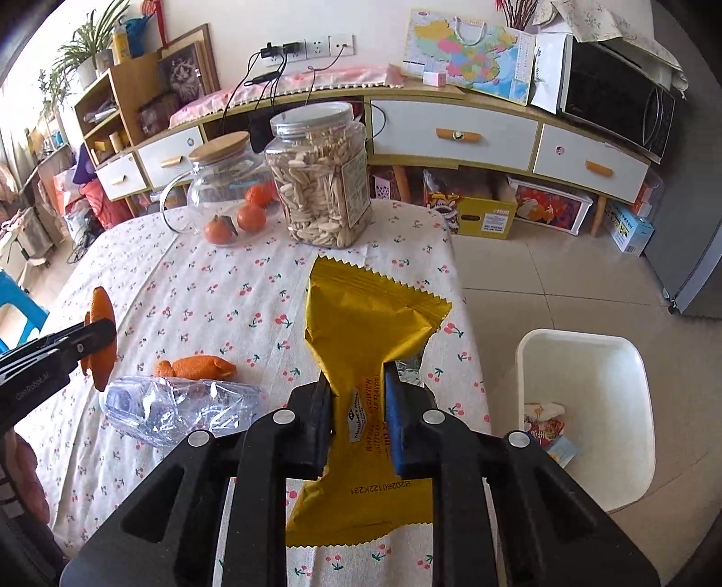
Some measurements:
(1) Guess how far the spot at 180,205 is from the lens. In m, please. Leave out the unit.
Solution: 0.985
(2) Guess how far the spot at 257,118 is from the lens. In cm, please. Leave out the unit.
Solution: 72.2
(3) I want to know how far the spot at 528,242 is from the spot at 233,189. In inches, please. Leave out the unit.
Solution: 33.3
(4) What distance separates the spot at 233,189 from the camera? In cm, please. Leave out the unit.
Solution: 29.8
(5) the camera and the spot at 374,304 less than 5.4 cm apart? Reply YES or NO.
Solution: NO
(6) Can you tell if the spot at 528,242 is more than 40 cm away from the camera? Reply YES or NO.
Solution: YES
